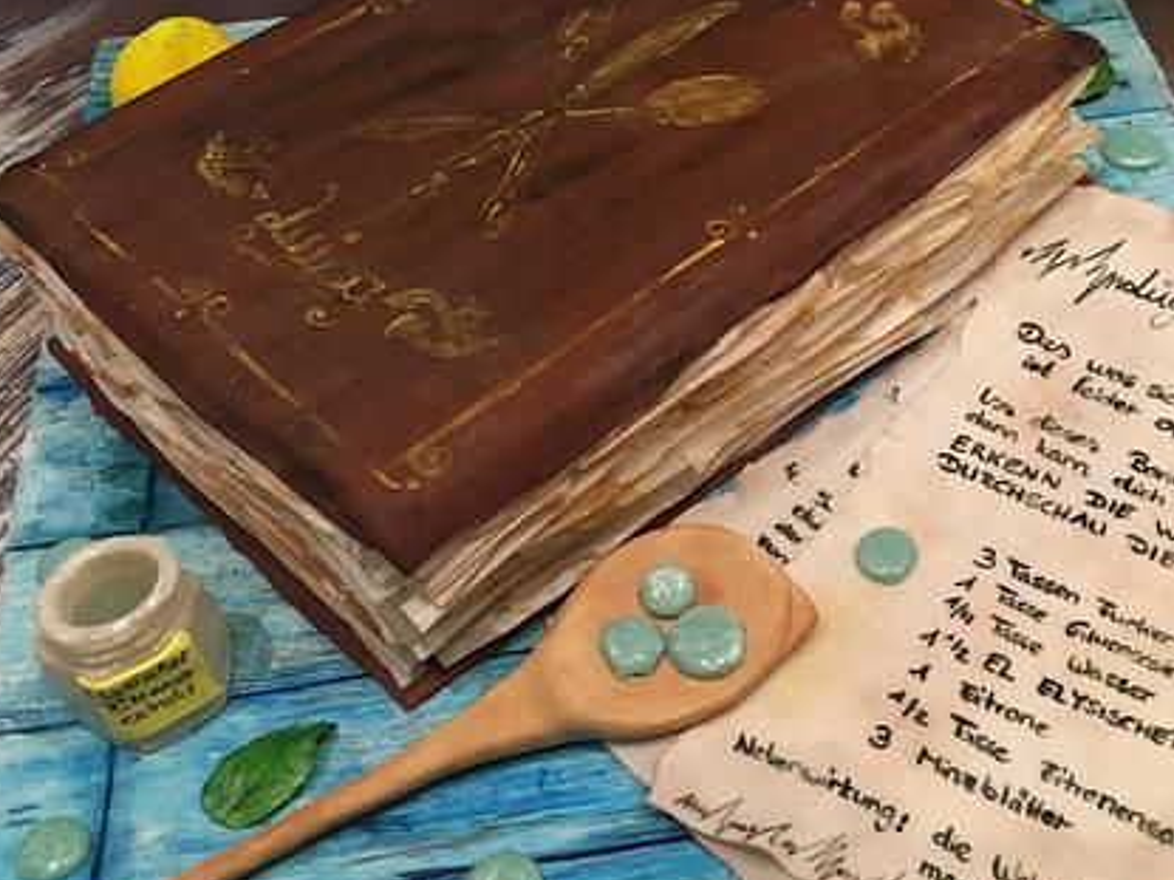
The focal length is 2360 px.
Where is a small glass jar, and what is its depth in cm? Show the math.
Pixel: (131, 643)
Endpoints: (74, 553), (190, 728)
Apparent size = √((190 − 74)² + (728 − 553)²) = 210 px
Physical size ≈ 6.1 cm
Distance from the camera = focal length × physical size / apparent size = 2360 × 6.1 / 210 = 68.6 cm
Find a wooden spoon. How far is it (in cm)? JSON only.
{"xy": [510, 717], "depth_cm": 69.5}
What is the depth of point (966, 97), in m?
0.78
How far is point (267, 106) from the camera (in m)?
0.78
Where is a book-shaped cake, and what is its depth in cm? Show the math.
Pixel: (544, 236)
Endpoints: (111, 414), (1053, 24)
Apparent size = √((1053 − 111)² + (414 − 24)²) = 1020 px
Physical size ≈ 32.4 cm
Distance from the camera = focal length × physical size / apparent size = 2360 × 32.4 / 1020 = 75.0 cm
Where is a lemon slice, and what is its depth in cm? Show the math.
Pixel: (162, 55)
Endpoints: (111, 86), (216, 26)
Apparent size = √((216 − 111)² + (86 − 26)²) = 121 px
Physical size ≈ 4.4 cm
Distance from the camera = focal length × physical size / apparent size = 2360 × 4.4 / 121 = 85.8 cm
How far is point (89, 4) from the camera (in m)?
1.12
